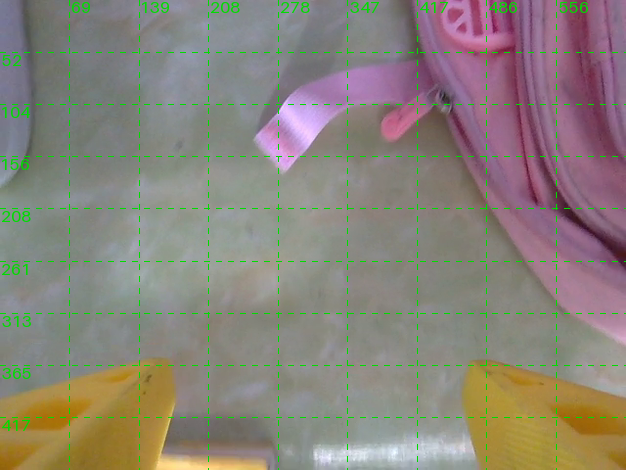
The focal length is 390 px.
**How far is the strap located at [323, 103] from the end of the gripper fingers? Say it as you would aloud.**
one hundred thirty-four millimetres

